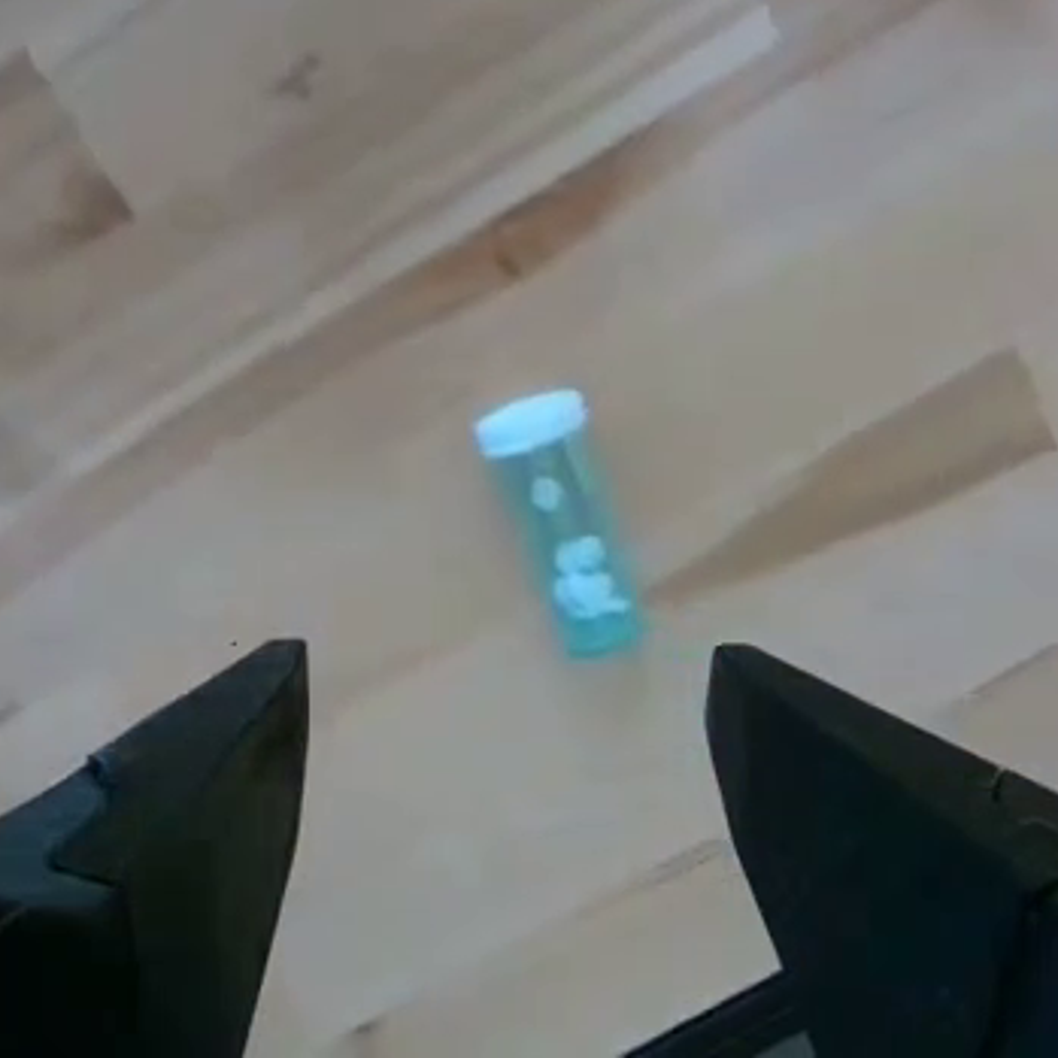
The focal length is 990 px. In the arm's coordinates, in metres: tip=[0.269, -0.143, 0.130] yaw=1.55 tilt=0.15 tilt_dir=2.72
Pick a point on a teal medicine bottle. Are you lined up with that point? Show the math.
Teal medicine bottle: at (535, 438)
Where the gripper would land: (445, 474)
Error right in the image: about 0.021 m
Error up in the image: about 0.010 m
Image right, in the arm's axes = (cos(yaw), sin(yaw)) = (cos(1.55), sin(1.55)) = (0.021, 1.000)
Image up, in the arm's axes = (-sin(yaw), cos(yaw)) = (-1.000, 0.021)
Move = error right * image right + error up * image up = 0.021 * (0.021, 1.000) + 0.010 * (-1.000, 0.021) = (-0.010, 0.021) m
New position = tip + move = (0.269, -0.143) + (-0.010, 0.021) = (0.259, -0.122) m
Length of the move = sqrt((-0.010)^2 + 0.021^2) = 0.023 m
Lined up (within 0.02 m)? 0.023 >= 0.02, so no
